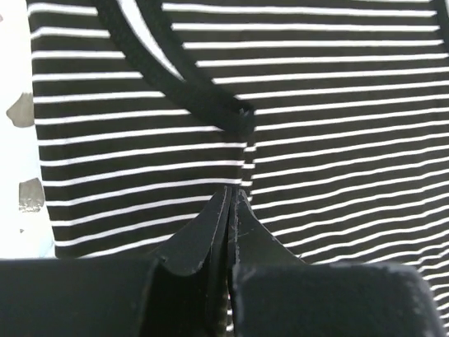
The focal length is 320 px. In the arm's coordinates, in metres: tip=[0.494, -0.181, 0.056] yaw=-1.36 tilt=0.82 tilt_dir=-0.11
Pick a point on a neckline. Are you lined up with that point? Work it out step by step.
Neckline: pixel (212, 104)
Going straight down, the gripper lands at: (213, 180)
Offset right in the image ≈ -0.001 m
Offset up in the image ≈ 0.043 m
Image right, in the arm's axes = (cos(yaw), sin(yaw)) = (cos(-1.36), sin(-1.36)) = (0.209, -0.978)
Image up, in the arm's axes = (-sin(yaw), cos(yaw)) = (0.978, 0.209)
Move = offset right × image right + offset up × image up = -0.001 × (0.209, -0.978) + 0.043 × (0.978, 0.209) = (0.042, 0.010) m
Goal = tip + move = (0.494, -0.181) + (0.042, 0.010) = (0.536, -0.171) m
Length of the move = √(0.042² + 0.010²) = 0.043 m
Lined up (within 0.02 m)? 0.043 ≥ 0.02, so no
